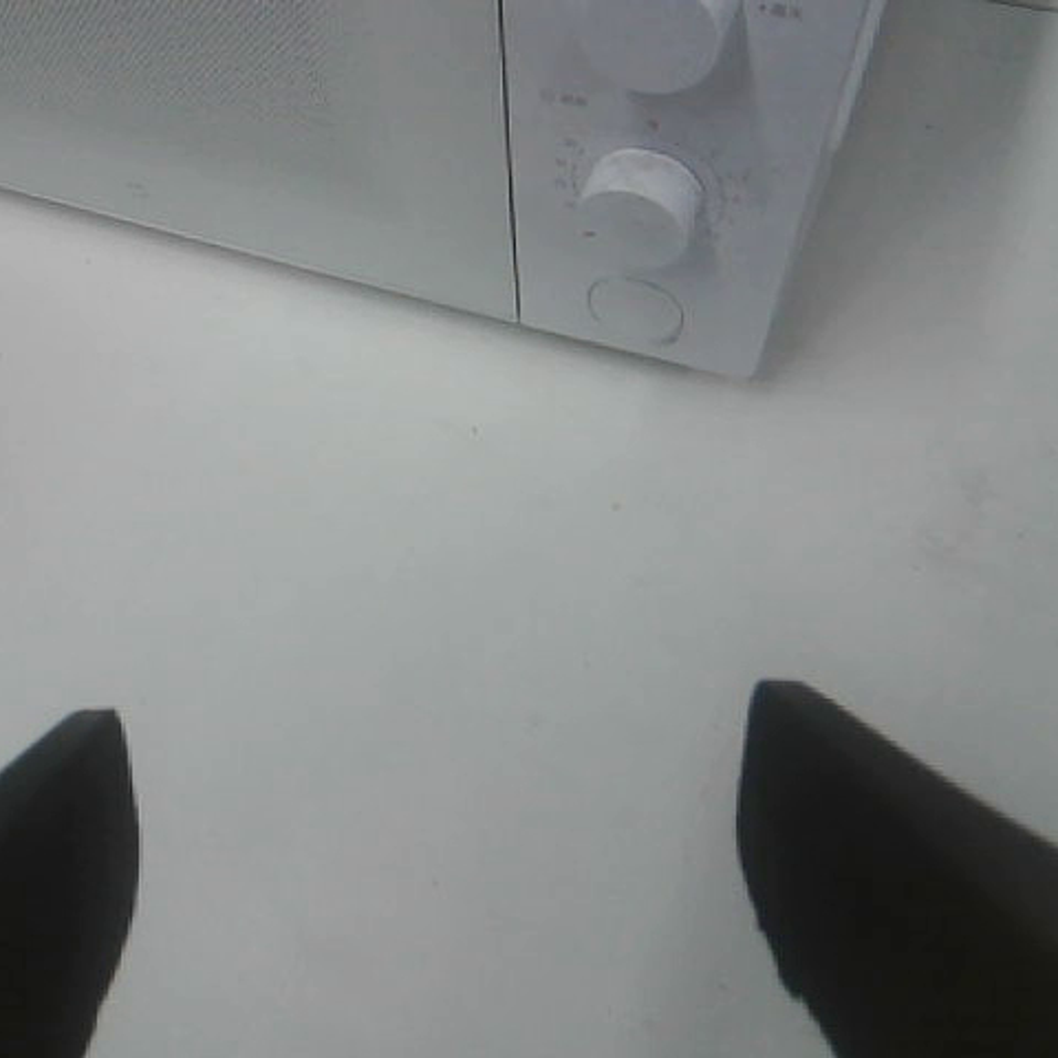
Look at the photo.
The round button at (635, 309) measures 3.5 centimetres across.
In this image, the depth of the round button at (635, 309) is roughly 40.3 centimetres.
